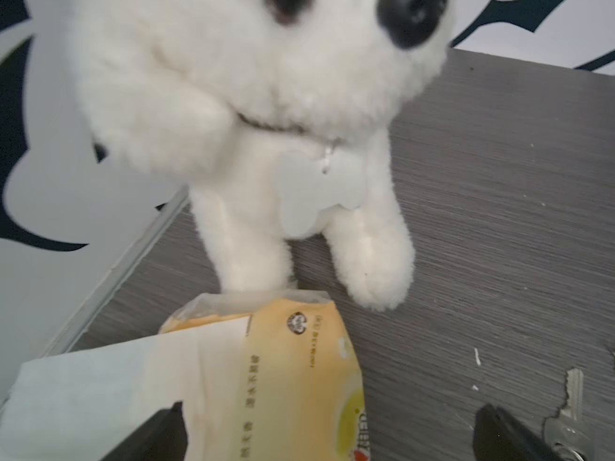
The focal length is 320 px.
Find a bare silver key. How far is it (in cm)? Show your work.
Position in the image: (565, 433)
Endpoints: (543, 427), (582, 421)
Apparent span = √((582 - 543)² + (427 - 421)²) = 39 px
Real span ≈ 2.2 cm
Depth = focal length × real span / apparent span = 320 × 2.2 / 39 = 18.1 cm
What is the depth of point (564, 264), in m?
0.232
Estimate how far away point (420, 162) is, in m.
0.297
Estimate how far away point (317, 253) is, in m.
0.241
